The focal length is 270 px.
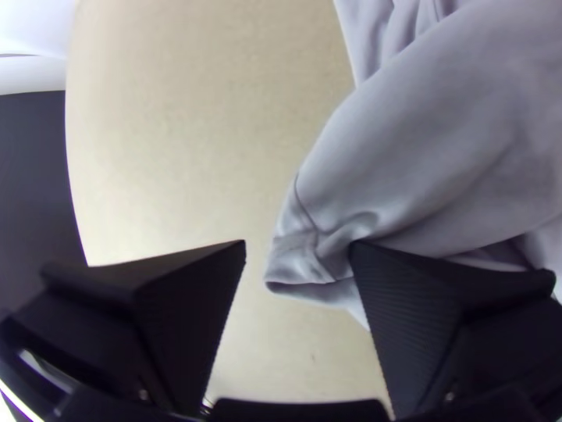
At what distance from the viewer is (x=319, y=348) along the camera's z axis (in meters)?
0.180

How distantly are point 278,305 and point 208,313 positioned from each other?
0.118 m

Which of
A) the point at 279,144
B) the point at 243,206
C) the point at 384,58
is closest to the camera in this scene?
the point at 384,58

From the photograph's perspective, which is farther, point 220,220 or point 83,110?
point 83,110

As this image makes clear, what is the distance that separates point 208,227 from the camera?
0.204 m

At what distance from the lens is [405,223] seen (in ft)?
0.310

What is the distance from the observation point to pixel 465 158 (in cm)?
7.5

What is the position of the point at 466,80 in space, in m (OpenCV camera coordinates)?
(0.064, -0.044, 0.068)

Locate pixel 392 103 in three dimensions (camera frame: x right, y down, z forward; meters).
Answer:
(0.039, -0.037, 0.083)

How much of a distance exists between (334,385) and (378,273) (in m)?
0.164

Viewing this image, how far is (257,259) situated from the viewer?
0.185 meters

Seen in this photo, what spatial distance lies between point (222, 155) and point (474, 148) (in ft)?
0.491

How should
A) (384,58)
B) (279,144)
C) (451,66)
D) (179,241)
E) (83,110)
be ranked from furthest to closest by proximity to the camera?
1. (83,110)
2. (179,241)
3. (279,144)
4. (384,58)
5. (451,66)

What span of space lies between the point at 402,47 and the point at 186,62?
6.18 inches

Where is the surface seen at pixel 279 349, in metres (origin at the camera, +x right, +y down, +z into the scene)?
(-0.003, 0.116, 0.203)

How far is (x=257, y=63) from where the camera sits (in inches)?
5.64

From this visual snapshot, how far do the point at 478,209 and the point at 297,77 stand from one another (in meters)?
0.111

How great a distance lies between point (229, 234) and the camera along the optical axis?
0.193m

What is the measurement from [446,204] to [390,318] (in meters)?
0.047

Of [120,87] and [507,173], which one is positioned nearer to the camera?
[507,173]

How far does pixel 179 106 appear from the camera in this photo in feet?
0.618

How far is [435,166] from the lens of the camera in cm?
8.2

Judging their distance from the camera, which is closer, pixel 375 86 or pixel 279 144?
pixel 375 86
